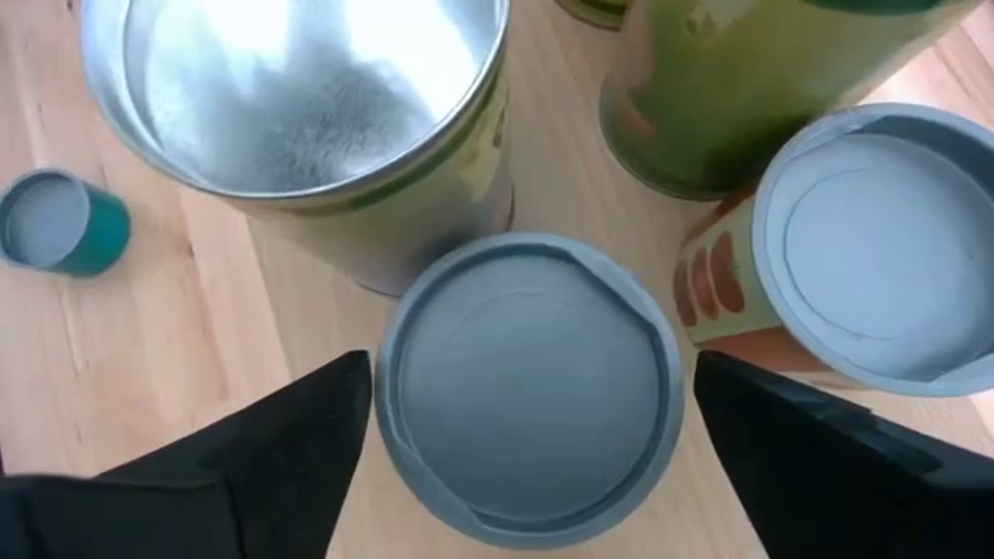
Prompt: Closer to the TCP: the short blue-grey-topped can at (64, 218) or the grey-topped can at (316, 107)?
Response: the grey-topped can

